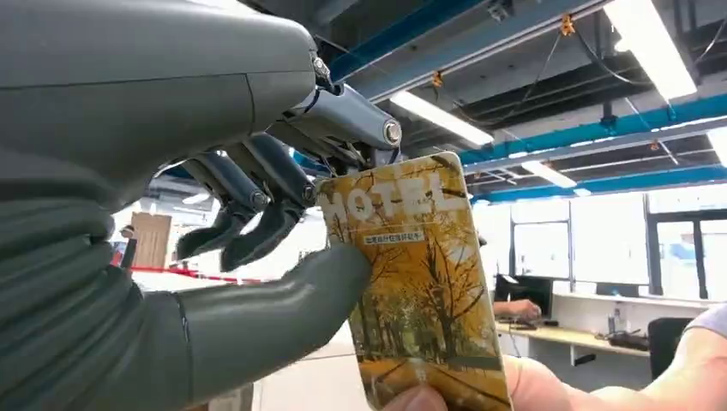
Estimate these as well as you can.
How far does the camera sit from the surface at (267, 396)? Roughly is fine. 29 centimetres
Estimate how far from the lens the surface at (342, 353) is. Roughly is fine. 35 centimetres
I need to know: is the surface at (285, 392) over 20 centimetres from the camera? yes
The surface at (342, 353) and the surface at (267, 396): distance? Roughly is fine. 8 centimetres
